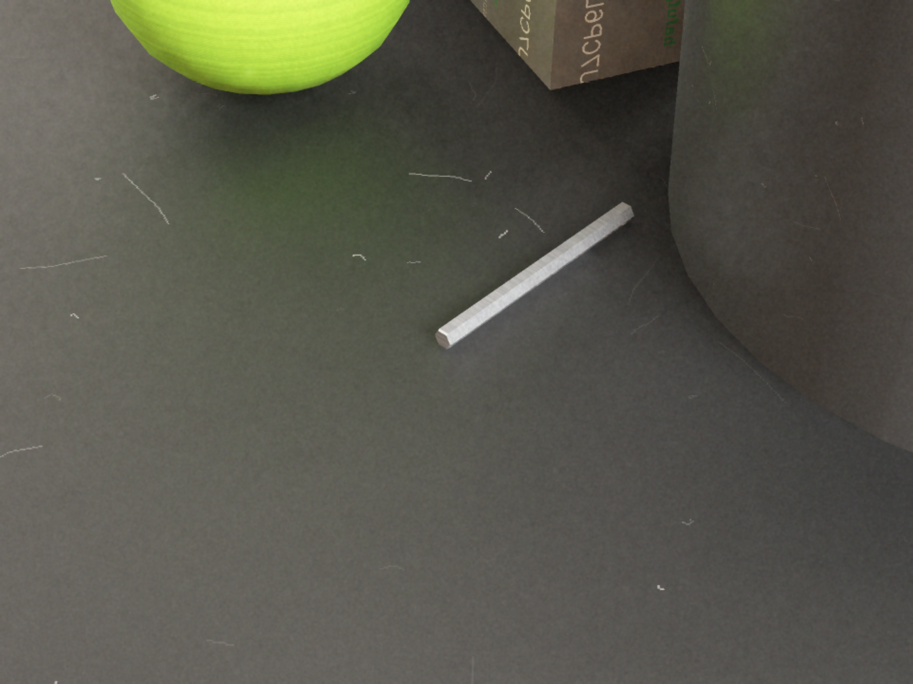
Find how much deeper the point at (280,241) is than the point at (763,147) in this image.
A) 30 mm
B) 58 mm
B
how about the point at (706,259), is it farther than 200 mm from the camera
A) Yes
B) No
A
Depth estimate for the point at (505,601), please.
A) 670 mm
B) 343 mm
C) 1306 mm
B
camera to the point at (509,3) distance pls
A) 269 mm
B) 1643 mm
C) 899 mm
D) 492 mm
D
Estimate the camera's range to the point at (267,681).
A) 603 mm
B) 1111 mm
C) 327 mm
C
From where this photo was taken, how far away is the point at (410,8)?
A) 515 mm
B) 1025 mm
A
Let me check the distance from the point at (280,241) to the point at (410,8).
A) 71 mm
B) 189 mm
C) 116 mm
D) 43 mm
C
